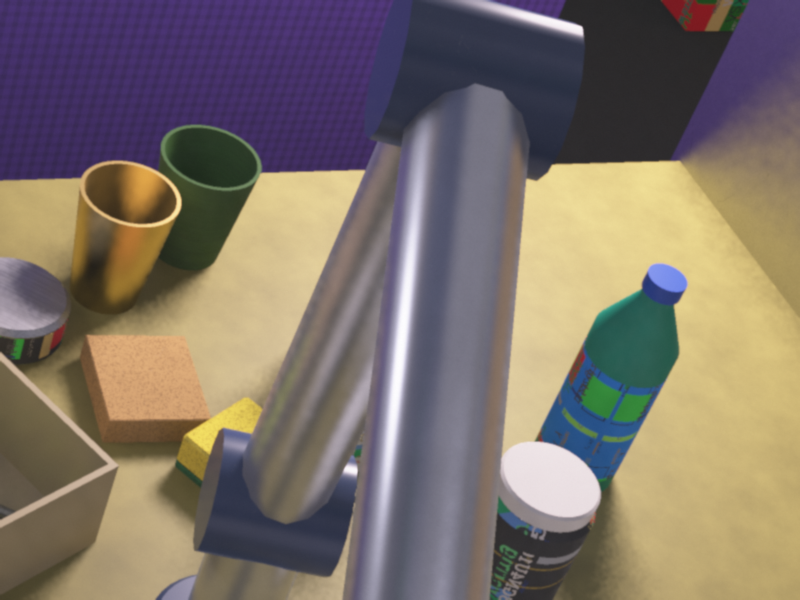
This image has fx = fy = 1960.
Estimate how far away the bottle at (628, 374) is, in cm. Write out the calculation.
True size: about 6.5 cm
Edge pixels: (580, 349), (659, 391)
Apparent size = sqrt((659 - 580)^2 + (391 - 349)^2) = 89 px
Depth = focal length * true size / apparent size = 1960 * 6.5 / 89 = 143.1 cm
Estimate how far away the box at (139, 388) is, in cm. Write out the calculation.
True size: about 8.0 cm
Edge pixels: (88, 389), (200, 387)
Apparent size = sqrt((200 - 88)^2 + (389 - 387)^2) = 112 px
Depth = focal length * true size / apparent size = 1960 * 8.0 / 112 = 140.0 cm
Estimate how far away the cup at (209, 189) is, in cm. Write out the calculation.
True size: about 11.0 cm
Edge pixels: (209, 126), (209, 266)
Apparent size = 266 - 126 = 140 px
Depth = focal length * true size / apparent size = 1960 * 11.0 / 140 = 154.0 cm
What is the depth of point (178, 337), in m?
1.442
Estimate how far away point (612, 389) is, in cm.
141.5
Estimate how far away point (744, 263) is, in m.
1.785
